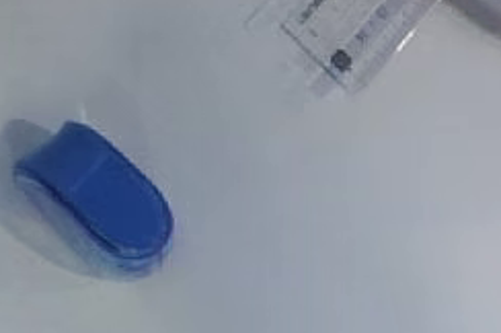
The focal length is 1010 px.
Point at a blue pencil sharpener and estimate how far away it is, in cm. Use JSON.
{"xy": [95, 194], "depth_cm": 22.7}
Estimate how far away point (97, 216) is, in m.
0.226
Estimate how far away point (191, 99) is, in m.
0.272
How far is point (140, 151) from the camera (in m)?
0.266
